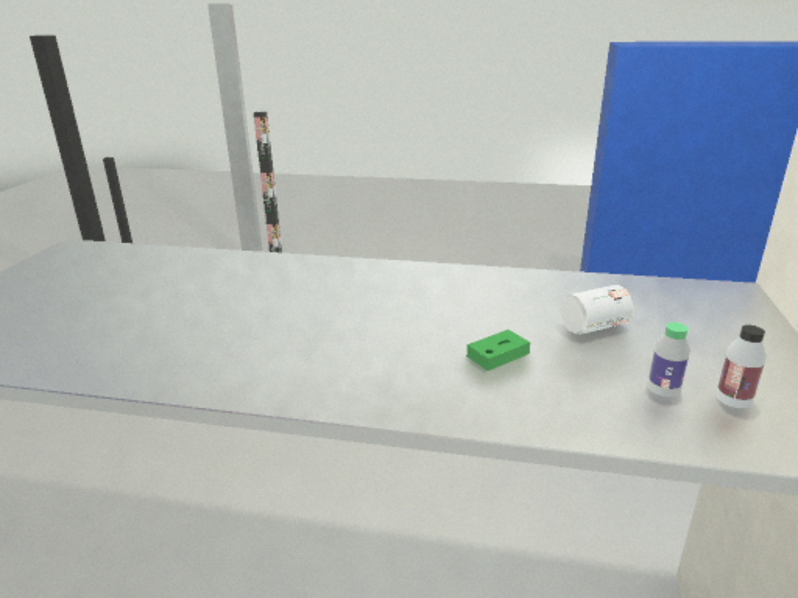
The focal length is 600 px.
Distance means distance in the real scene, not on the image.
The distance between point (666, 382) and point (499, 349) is 25.8 cm.
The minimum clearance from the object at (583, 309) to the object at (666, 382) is 14.1 cm.
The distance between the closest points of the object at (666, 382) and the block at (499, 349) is 19.3 cm.
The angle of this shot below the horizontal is 26°.
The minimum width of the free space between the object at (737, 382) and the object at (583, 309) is 20.3 cm.
